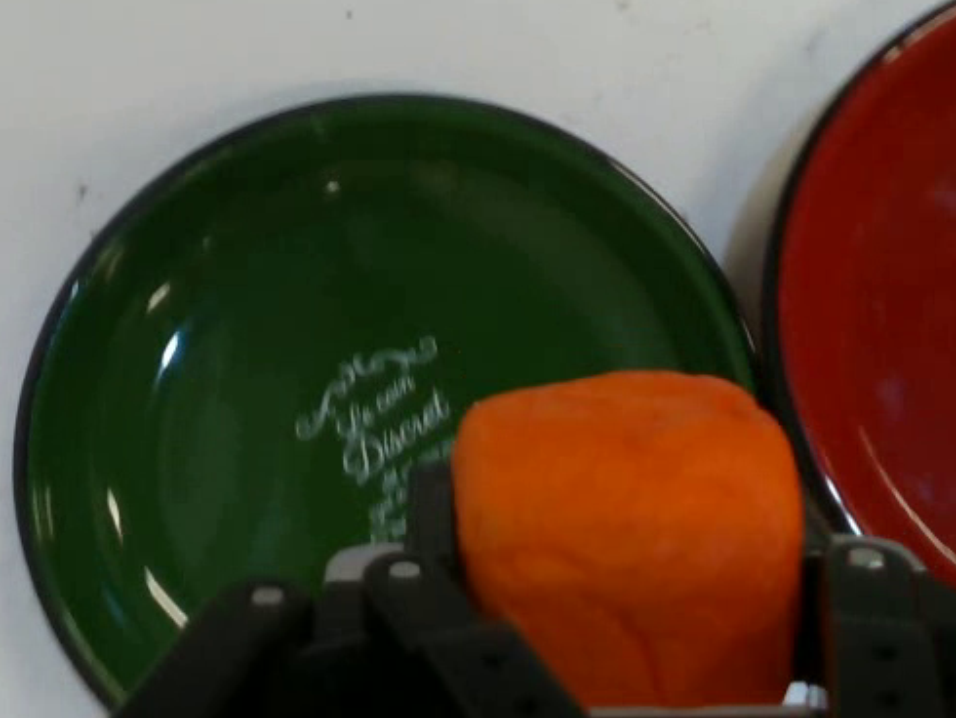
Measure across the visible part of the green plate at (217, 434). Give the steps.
Real span ≈ 21.2 cm
Opposite edges: (14, 497), (644, 188)
Apparent span = √((644 - 14)² + (497 - 188)²) = 702 px
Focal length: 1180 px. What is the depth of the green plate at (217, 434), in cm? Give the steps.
Distance = focal length · real span / apparent span = 1180 · 21.2 / 702 = 35.6 cm
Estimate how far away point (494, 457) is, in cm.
15.5
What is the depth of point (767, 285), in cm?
35.1
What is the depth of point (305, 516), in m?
0.371
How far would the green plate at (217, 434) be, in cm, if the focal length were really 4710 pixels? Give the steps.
Distance = focal length · real span / apparent span = 4710 · 21.2 / 702 = 142.2 cm
